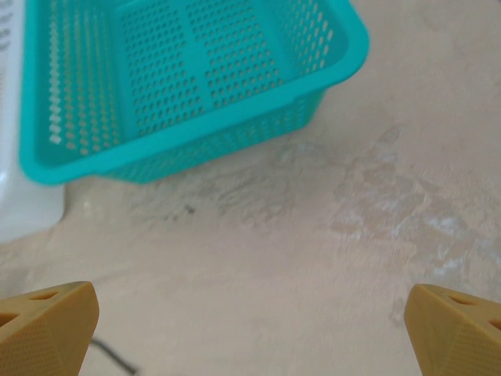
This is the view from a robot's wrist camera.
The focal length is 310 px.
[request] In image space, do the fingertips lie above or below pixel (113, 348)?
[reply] above
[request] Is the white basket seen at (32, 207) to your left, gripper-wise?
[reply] yes
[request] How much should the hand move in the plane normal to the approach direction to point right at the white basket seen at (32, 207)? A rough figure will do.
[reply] left by 19 cm, down by 7 cm
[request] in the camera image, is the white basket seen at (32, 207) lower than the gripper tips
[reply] no
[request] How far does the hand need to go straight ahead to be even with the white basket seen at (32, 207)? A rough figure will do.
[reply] 16 cm
